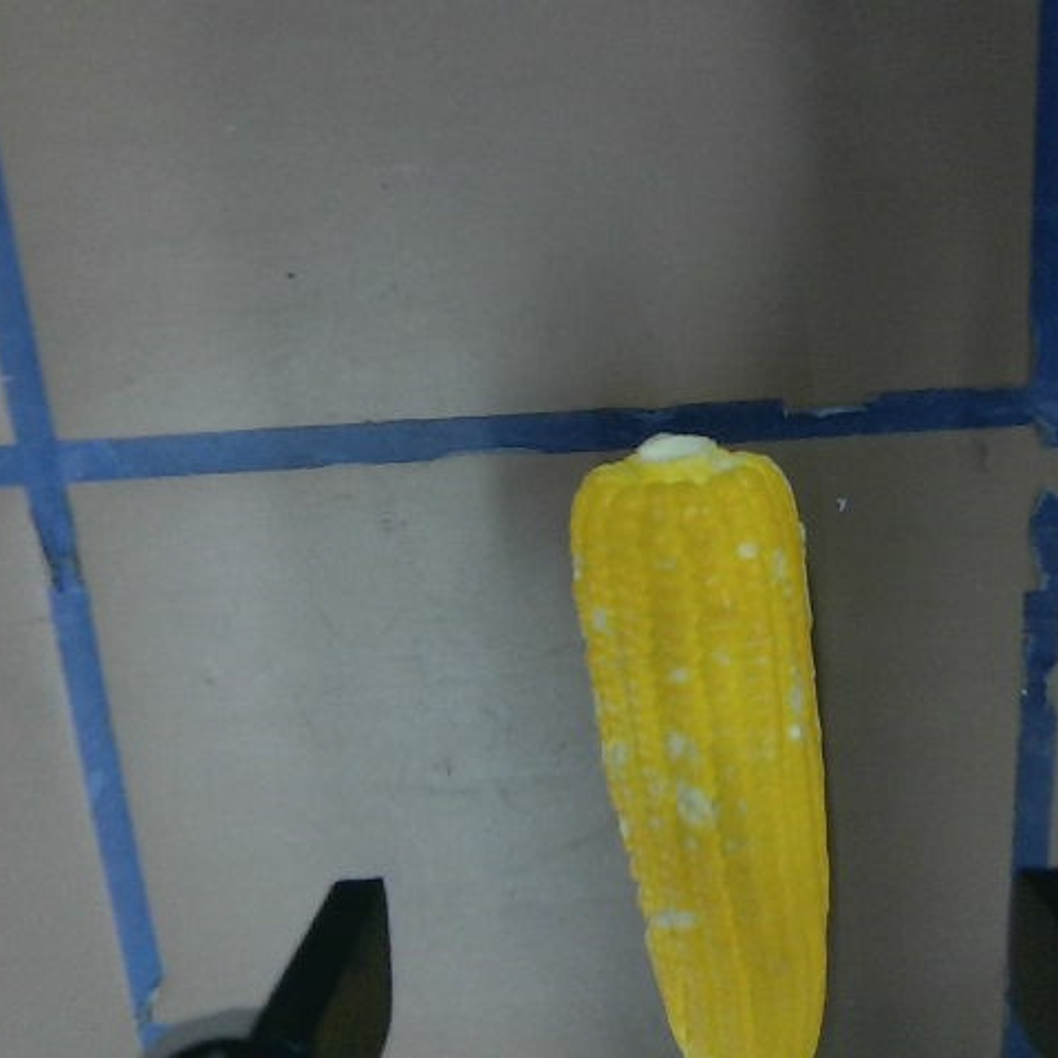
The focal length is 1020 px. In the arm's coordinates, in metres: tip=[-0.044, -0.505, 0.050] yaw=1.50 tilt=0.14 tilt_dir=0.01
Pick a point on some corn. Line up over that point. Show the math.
Corn: pixel (686, 534)
Where the gripper would land: (671, 752)
Error right in the picture: about 0.004 m
Error up in the picture: about 0.045 m
Picture right, in the arm's axes = (cos(yaw), sin(yaw)) = (cos(1.50), sin(1.50)) = (0.071, 0.997)
Picture up, in the arm's axes = (-sin(yaw), cos(yaw)) = (-0.997, 0.071)
Move = error right * picture right + error up * picture up = 0.004 * (0.071, 0.997) + 0.045 * (-0.997, 0.071) = (-0.045, 0.007) m
New position = tip + move = (-0.044, -0.505) + (-0.045, 0.007) = (-0.089, -0.498) m
Length of the move = sqrt((-0.045)^2 + 0.007^2) = 0.046 m
Lined up to begin with (within 0.02 m)? 0.046 >= 0.02, so no
